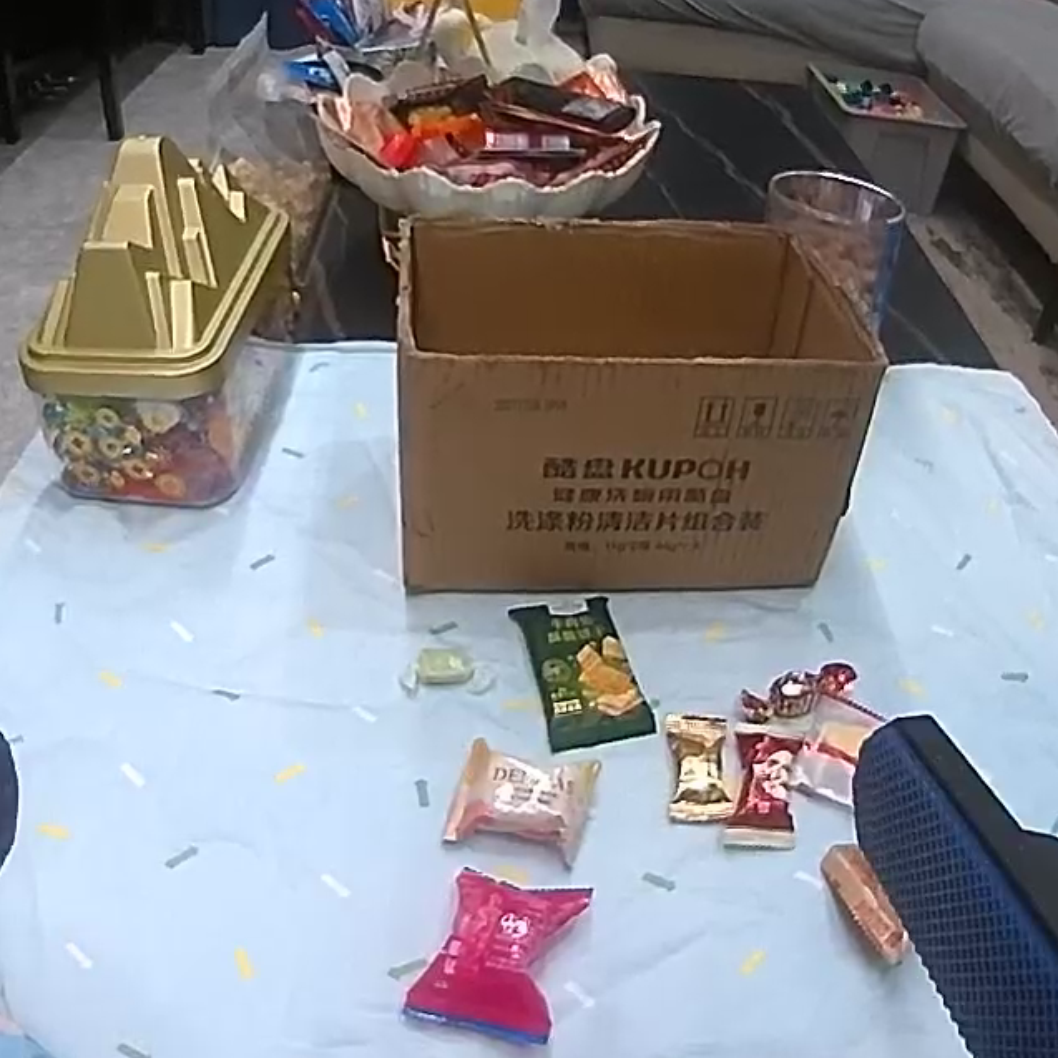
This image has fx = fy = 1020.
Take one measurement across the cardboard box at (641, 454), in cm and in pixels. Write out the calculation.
Physical size ~ 20.7 cm
Edge pixels: (641, 223), (641, 588)
Size in pixels = 588 - 223 = 365 px
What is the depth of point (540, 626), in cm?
51.1
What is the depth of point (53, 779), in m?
0.441
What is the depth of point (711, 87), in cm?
124.4
